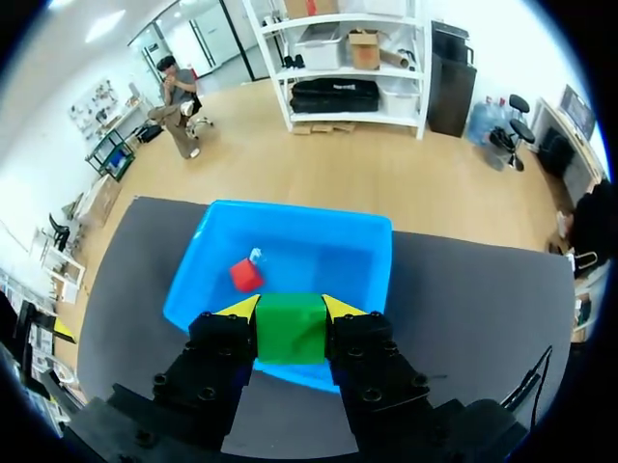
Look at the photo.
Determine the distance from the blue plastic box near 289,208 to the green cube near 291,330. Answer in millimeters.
The distance is about 149 mm.
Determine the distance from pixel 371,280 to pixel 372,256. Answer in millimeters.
The distance is about 31 mm.
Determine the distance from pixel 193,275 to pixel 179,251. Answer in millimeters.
The distance is about 133 mm.
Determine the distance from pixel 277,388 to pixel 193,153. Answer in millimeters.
The distance is about 2160 mm.
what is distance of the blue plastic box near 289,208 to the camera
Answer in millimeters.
Its depth is about 222 mm.
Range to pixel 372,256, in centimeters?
Roughly 24.2 cm from the viewpoint.
